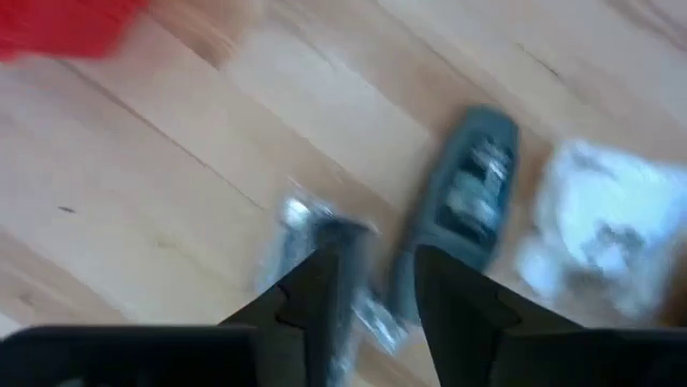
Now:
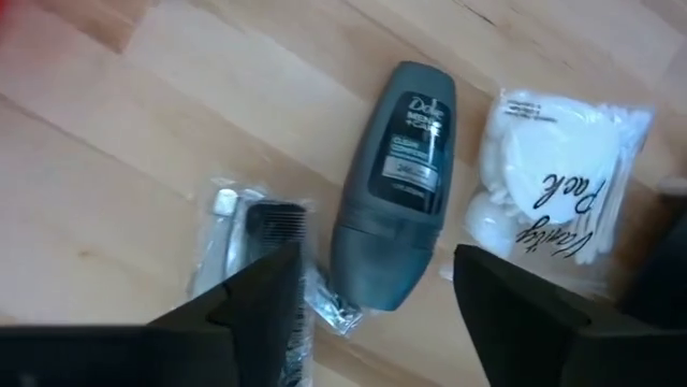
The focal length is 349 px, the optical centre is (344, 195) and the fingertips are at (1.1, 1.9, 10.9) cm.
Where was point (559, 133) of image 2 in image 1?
[615, 186]
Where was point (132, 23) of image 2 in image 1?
[233, 44]
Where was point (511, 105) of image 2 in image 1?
[570, 158]
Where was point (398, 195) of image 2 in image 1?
[458, 227]
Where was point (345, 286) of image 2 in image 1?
[396, 303]
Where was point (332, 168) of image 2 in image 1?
[395, 194]
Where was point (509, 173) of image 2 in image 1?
[562, 218]
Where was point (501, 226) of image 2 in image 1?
[549, 265]
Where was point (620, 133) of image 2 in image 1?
[676, 192]
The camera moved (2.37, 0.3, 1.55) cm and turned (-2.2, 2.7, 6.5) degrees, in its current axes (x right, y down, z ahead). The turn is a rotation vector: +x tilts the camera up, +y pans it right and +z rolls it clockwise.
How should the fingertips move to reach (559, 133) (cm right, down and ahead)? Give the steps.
Match in image 1: (615, 186)
Lens distortion: small
Without the rotation = (615, 186) rotated by (2.2, -2.7, -6.5) degrees = (587, 144)
Disparity in x = 587 - 559 = 28 px
Pixels from centre = 587 - 344 = 243 px
Depth = (focal length · move right - pixels from centre · move ahead) / disparity = (349 · 2.37 - 243 · 1.55) / 28 = (827.13 - 376.65) / 28 = 450.48 / 28 = 16.1 cm
Right of the camera = (x - centre x) · depth / focal length = (559 - 344) · 16.1 / 349 = 9.9 cm
Down from the camera = (y - centre y) · depth / focal length = (133 - 195) · 16.1 / 349 = -2.9 cm
Offset = (right, down, depth) - fingertips = (9.9, -2.9, 16.1) - (1.1, 1.9, 10.9) = (8.8, -4.8, 5.2) cm
Between the fingers? no
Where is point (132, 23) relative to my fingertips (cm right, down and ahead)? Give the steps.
Match in image 1: (233, 44)
Lens distortion: small
Without the rotation = (233, 44) rotated by (2.2, -2.7, -6.5) degrees = (195, 40)
Disparity in x = 195 - 132 = 63 px
Pixels from centre = 195 - 344 = -149 px
Depth = (focal length · move right - pixels from centre · move ahead) / disparity = (349 · 2.37 - (-149) · 1.55) / 63 = (827.13 - (-230.95)) / 63 = 1058.08 / 63 = 16.8 cm
Right of the camera ≈ -10.3 cm
Down from the camera ≈ -8.4 cm
Offset = (right, down, depth) - fingertips = (-10.3, -8.4, 16.8) - (1.1, 1.9, 10.9) = (-11.4, -10.3, 5.9) cm
Between the fingers? no
